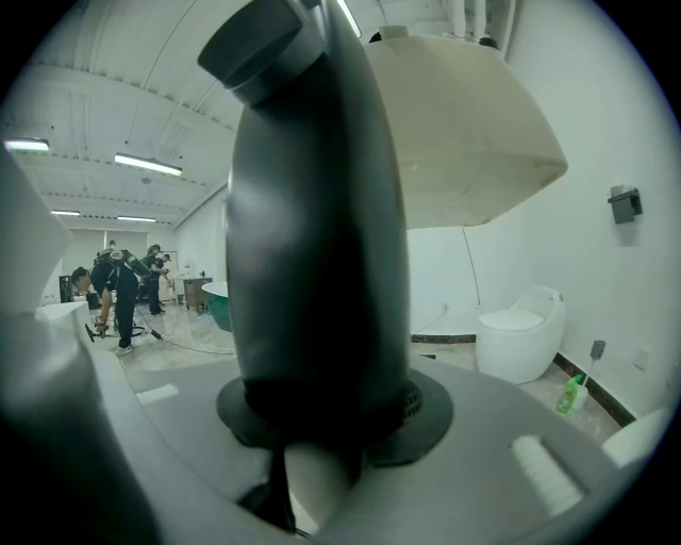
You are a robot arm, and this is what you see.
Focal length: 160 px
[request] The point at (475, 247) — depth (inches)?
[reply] 46.5 inches
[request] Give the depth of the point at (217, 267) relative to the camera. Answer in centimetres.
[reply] 288.1 centimetres
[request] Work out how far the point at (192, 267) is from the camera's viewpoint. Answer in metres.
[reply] 3.372 metres
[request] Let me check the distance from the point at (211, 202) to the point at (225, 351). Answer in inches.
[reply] 135.2 inches
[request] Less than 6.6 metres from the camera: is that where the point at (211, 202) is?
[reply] yes
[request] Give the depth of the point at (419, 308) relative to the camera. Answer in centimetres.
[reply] 138.7 centimetres
